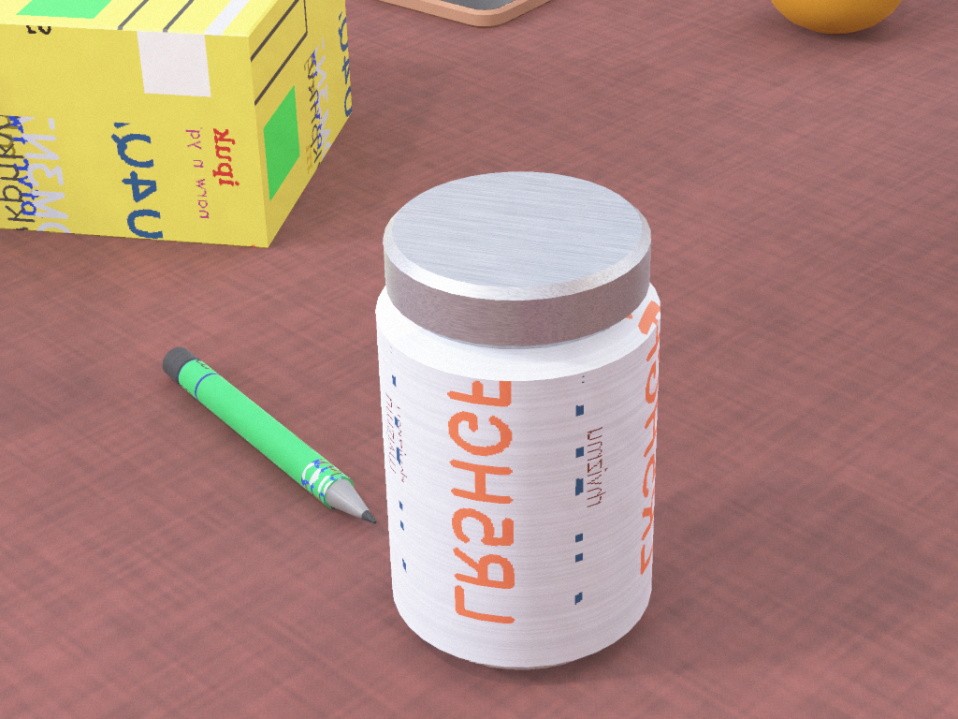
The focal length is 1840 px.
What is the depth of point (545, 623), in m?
0.421
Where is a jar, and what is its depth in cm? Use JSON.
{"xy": [519, 417], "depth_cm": 39.2}
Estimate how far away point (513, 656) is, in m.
0.426
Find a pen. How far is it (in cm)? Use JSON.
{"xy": [266, 433], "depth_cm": 50.9}
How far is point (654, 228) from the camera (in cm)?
62.6
